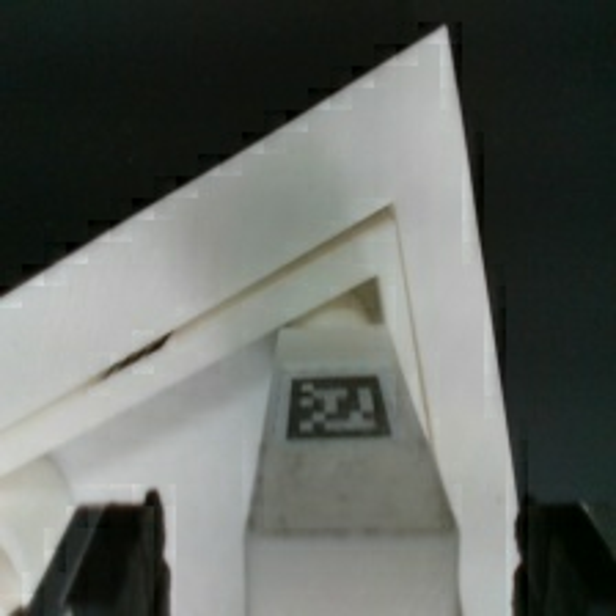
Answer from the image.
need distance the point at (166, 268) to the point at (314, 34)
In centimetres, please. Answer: Around 6cm.
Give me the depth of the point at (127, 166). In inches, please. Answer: 6in or so.
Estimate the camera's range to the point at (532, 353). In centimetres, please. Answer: About 15cm from the camera.
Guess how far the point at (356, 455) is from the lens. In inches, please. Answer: 3in or so.
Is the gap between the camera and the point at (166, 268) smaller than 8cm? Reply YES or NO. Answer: NO
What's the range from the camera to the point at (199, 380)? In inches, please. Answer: The camera is 6in from the point at (199, 380).
